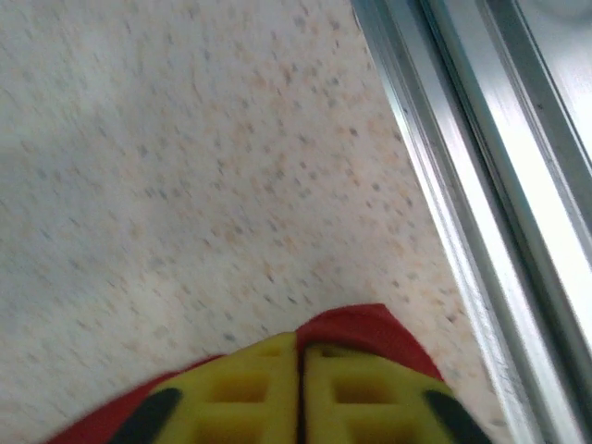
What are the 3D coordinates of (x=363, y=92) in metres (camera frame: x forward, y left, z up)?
(0.119, -0.022, 0.043)

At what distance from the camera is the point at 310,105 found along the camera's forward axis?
125 mm

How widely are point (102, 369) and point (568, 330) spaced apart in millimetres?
162

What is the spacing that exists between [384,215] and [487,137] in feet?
0.12

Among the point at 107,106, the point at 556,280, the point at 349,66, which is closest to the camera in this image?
the point at 556,280

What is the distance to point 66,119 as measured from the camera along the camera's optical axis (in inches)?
6.36

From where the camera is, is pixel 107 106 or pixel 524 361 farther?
pixel 107 106

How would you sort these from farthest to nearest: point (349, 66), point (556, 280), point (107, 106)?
1. point (107, 106)
2. point (349, 66)
3. point (556, 280)

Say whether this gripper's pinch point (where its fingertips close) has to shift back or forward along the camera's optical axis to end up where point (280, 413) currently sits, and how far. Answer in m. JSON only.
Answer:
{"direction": "back", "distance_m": 0.036}

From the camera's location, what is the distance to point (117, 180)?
14.9cm

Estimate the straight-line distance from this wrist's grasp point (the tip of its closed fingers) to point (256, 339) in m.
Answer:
0.04

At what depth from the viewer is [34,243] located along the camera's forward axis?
0.16 m

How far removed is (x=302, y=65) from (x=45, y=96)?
0.414 feet

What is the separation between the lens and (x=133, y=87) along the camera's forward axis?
0.494ft

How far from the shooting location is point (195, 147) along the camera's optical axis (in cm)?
13.8

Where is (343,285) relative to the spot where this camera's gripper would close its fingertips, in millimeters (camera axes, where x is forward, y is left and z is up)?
(23, -14, 14)

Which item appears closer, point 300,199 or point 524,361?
point 524,361

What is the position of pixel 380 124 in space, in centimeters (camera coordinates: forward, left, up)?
(11.6, -2.7, 3.1)

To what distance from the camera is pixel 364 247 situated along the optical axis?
115 mm

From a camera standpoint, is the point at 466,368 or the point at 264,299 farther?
the point at 264,299

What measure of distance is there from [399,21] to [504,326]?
0.10 meters

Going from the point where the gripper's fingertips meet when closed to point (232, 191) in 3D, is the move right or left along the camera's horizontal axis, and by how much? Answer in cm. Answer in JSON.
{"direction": "left", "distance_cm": 2.4}

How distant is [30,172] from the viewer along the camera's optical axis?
16.6 centimetres

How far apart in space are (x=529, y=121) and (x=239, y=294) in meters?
0.11

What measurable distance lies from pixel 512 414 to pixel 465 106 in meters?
0.09

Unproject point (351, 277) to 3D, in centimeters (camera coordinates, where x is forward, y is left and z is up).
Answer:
(11.6, -1.8, -1.8)

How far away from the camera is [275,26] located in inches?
5.17
